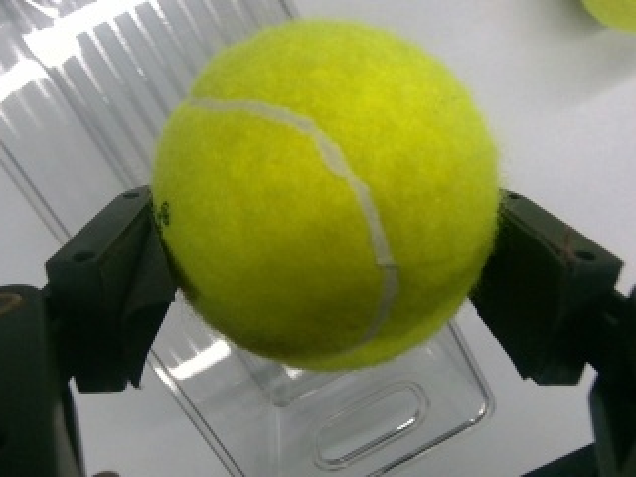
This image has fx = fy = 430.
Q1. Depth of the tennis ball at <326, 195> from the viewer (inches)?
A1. around 2.2 inches

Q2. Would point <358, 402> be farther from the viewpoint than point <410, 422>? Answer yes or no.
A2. yes

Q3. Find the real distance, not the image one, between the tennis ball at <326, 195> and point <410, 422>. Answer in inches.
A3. around 6.4 inches

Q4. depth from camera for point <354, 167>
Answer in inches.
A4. around 2.2 inches

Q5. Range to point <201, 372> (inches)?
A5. around 9.0 inches

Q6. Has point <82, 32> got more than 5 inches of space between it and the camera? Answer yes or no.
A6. yes

